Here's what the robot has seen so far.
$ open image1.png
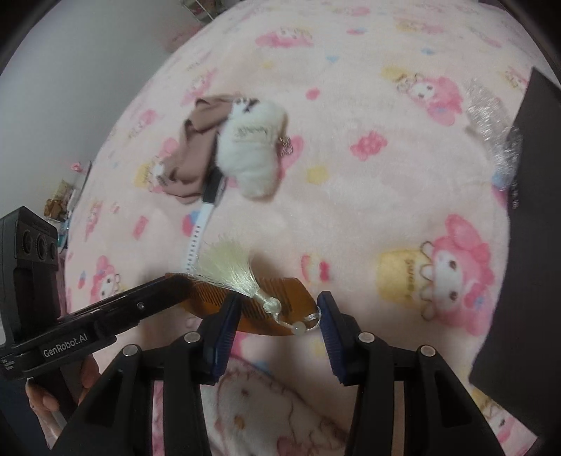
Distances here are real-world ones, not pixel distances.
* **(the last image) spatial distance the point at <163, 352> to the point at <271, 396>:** 9.5 centimeters
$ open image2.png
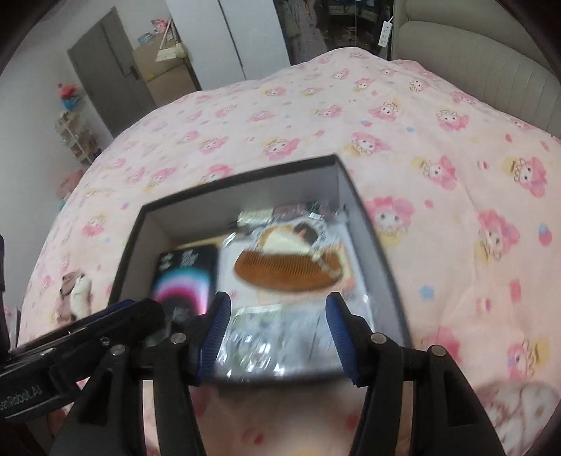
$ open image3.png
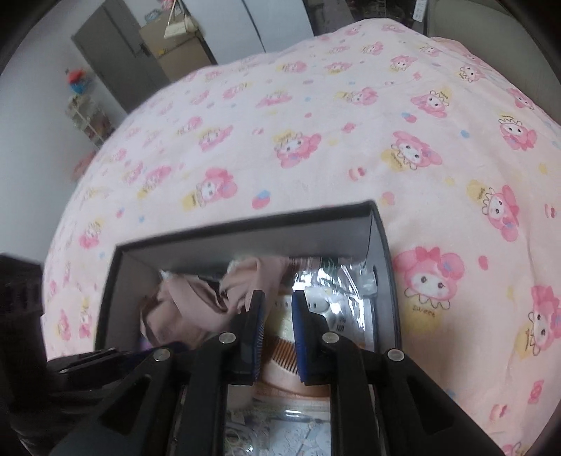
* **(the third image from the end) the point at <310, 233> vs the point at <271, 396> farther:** The point at <310, 233>
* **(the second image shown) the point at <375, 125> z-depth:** 41.4 centimeters
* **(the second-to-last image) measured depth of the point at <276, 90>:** 68.1 centimeters
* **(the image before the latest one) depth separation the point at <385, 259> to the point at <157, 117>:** 69.3 centimeters
